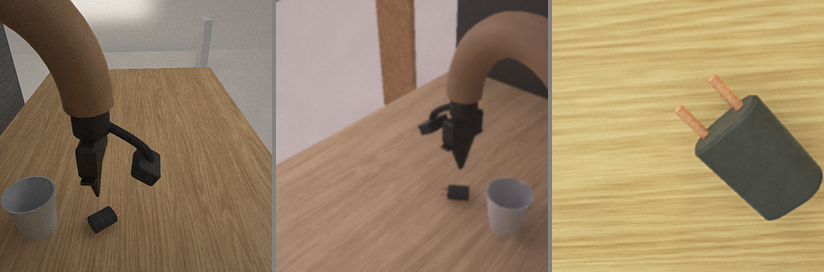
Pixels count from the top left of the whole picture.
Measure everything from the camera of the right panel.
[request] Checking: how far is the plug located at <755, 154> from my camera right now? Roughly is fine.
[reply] about 13 cm
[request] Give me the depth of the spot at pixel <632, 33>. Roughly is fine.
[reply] about 15 cm
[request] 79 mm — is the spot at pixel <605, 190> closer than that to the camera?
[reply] no
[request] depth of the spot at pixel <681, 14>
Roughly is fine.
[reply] about 14 cm
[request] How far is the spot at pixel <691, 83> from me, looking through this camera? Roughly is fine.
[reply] about 15 cm
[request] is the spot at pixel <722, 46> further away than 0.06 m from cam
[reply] yes
